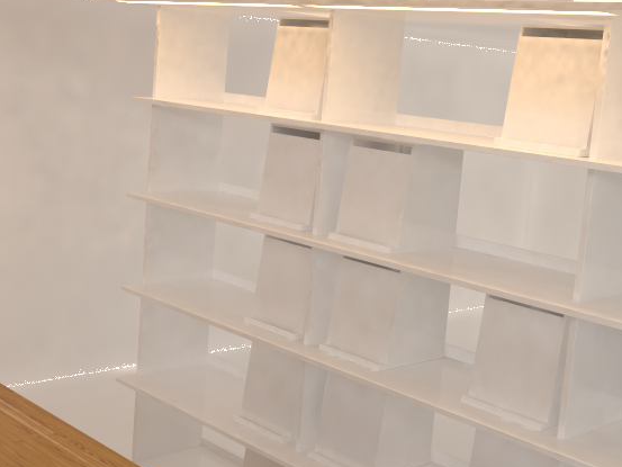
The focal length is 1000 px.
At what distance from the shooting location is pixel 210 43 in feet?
11.8

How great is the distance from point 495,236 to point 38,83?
11.9 ft

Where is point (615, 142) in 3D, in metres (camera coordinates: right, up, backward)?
(0.70, 0.21, -2.24)

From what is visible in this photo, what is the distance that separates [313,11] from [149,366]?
4.78 ft

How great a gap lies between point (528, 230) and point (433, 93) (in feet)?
4.97

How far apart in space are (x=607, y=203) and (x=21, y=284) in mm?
3198

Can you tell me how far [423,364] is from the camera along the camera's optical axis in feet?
9.31

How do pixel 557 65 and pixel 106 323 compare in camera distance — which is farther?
pixel 106 323

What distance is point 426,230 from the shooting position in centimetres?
277

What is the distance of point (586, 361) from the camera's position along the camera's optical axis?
90.9 inches

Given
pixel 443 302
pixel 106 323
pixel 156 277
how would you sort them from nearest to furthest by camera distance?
pixel 443 302 < pixel 156 277 < pixel 106 323

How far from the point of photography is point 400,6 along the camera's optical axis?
239 cm

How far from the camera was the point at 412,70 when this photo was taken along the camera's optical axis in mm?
6212

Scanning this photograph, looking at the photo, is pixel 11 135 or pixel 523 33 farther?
pixel 11 135

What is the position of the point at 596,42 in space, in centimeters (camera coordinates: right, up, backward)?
(65, 44, -223)

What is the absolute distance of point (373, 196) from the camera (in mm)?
2773

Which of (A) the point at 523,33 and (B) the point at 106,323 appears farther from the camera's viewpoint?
(B) the point at 106,323

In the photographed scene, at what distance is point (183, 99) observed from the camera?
11.6ft

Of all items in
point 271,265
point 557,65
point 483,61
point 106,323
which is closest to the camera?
point 557,65

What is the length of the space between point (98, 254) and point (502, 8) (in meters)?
3.21

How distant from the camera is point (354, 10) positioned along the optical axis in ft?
8.93

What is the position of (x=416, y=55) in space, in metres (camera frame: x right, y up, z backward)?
(0.66, 1.12, -6.22)

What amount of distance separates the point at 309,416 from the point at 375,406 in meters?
0.27
